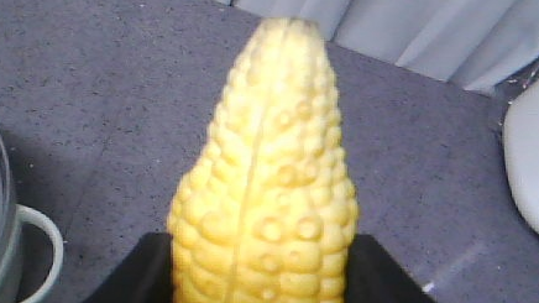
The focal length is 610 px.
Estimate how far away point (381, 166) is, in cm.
62.7
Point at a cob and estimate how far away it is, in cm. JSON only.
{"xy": [262, 220], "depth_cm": 10.6}
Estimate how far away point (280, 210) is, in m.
0.11
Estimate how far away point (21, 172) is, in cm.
50.6
